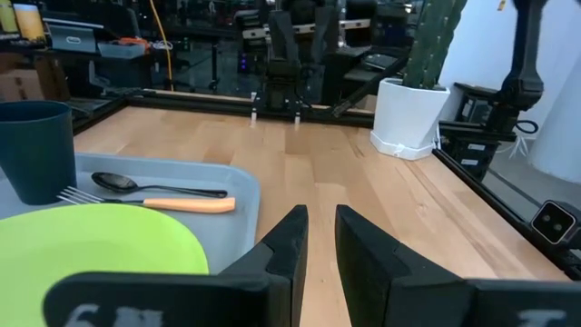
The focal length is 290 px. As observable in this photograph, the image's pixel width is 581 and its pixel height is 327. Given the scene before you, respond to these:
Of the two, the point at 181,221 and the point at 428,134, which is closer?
the point at 181,221

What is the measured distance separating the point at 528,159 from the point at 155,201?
3.54 m

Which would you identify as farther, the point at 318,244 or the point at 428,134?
the point at 428,134

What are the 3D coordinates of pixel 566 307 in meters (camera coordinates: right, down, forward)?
(0.033, 0.017, 0.035)

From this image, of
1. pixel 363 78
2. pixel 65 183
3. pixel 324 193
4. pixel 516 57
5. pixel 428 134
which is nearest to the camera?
pixel 65 183

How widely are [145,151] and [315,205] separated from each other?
1.046 ft

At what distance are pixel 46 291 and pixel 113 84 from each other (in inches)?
106.23

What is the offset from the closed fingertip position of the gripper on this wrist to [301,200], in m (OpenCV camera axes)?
(0.003, 0.031, 0.331)

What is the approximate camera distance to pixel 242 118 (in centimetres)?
74.5

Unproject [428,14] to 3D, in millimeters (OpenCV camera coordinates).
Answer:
(248, -280, 536)

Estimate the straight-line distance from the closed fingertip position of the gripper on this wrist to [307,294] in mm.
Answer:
210

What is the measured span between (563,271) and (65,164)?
0.62 meters

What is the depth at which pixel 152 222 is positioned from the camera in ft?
1.07

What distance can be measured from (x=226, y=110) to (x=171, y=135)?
0.20 m

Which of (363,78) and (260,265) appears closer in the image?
(260,265)

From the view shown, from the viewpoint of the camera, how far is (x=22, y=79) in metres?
2.54

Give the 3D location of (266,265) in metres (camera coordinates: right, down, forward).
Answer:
(-0.006, 0.021, 0.062)

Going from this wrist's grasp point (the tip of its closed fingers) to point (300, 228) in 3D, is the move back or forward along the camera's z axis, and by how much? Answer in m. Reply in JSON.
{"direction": "back", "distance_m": 0.025}

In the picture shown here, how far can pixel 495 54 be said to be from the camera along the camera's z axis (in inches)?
107.45

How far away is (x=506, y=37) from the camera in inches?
104.23

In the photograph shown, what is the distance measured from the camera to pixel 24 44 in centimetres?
164.2

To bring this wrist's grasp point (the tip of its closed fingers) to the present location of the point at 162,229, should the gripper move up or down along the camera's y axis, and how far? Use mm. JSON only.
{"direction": "down", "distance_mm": 49}

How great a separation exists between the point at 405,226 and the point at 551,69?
3.23 metres

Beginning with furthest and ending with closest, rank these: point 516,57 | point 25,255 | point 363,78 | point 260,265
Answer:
1. point 363,78
2. point 516,57
3. point 25,255
4. point 260,265

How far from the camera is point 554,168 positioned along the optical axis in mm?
2602

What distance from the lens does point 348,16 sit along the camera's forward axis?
1.286 feet

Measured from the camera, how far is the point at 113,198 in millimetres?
385
